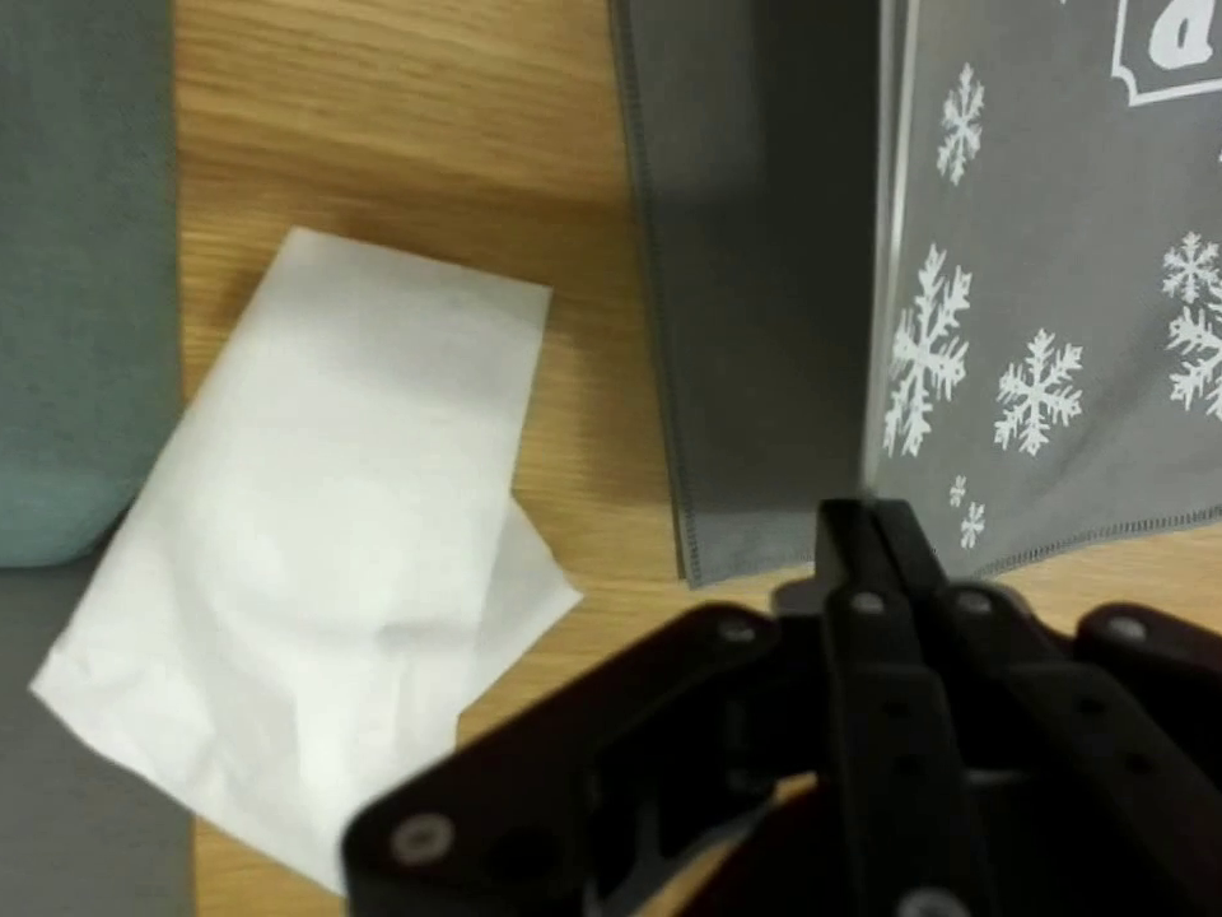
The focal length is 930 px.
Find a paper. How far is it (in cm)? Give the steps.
Position in the image: (331, 583)
Opposite edges: (174, 436), (530, 644)
Size in pixels = sqrt((530 - 174)^2 + (644 - 436)^2) = 412 px
Real size ≈ 10.5 cm
Distance from the camera = focal length * real size / size in pixels = 930 * 10.5 / 412 = 23.7 cm
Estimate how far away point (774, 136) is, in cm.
21.8
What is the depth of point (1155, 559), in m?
0.292
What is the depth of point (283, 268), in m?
0.212
